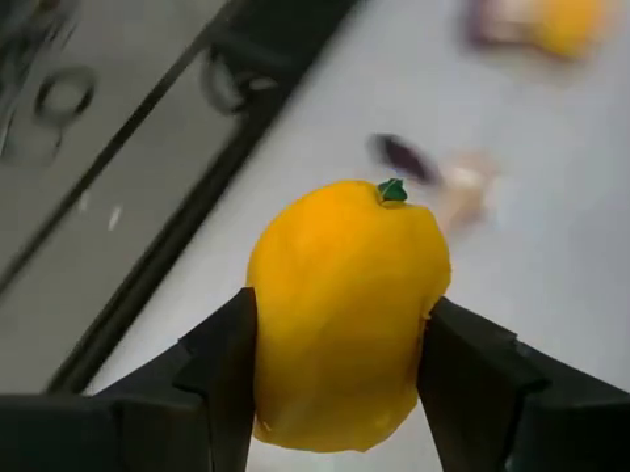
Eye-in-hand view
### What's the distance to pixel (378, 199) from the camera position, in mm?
97 millimetres

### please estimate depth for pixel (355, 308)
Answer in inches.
3.4 inches

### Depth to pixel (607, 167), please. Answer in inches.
12.8 inches

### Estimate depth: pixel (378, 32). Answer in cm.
42.7 centimetres

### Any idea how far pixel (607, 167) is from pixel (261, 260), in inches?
12.9 inches

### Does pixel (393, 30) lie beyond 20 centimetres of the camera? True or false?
true

